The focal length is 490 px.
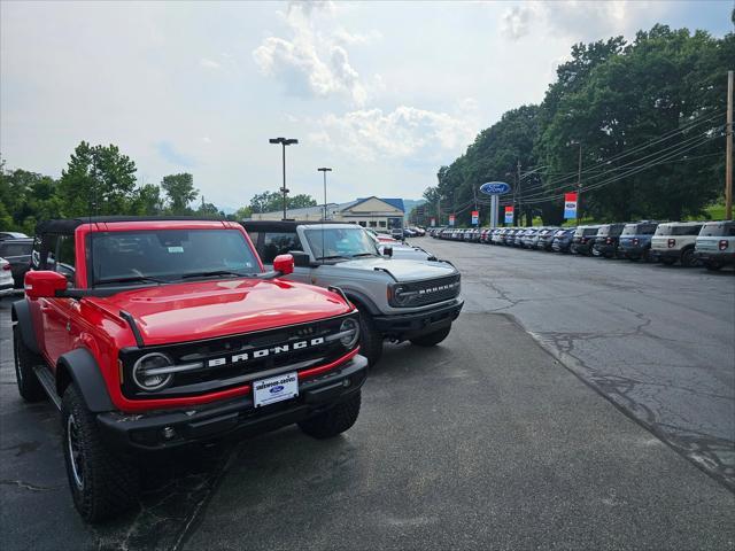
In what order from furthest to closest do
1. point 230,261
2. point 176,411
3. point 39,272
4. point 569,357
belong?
point 569,357, point 230,261, point 39,272, point 176,411

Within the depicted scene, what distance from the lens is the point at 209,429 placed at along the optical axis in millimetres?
2797

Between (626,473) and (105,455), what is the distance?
3525 mm

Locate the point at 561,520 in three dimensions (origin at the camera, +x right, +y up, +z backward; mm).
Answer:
(1185, -1501, -2988)

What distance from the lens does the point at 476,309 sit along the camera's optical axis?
10844mm

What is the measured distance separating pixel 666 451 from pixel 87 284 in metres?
4.73

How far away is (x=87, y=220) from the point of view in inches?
164

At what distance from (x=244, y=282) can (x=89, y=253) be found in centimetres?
121

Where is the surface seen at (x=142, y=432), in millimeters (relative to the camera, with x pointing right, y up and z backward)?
(-1225, -856, -2664)

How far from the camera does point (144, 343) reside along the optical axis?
8.99ft

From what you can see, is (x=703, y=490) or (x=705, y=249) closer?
(x=703, y=490)

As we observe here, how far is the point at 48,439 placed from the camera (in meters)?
4.36

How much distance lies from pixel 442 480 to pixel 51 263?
4.11 metres

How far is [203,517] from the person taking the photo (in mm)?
3092

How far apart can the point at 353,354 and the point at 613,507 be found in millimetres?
2016

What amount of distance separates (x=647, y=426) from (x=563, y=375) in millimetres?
1526

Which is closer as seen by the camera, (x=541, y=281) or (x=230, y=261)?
(x=230, y=261)

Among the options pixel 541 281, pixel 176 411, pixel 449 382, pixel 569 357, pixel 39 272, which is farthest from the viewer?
pixel 541 281

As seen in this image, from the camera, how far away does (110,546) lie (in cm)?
282

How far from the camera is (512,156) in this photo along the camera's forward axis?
3110 inches

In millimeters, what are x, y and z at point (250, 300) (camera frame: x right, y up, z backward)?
(-841, -178, -3521)

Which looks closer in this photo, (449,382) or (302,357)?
(302,357)

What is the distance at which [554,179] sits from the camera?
183 feet
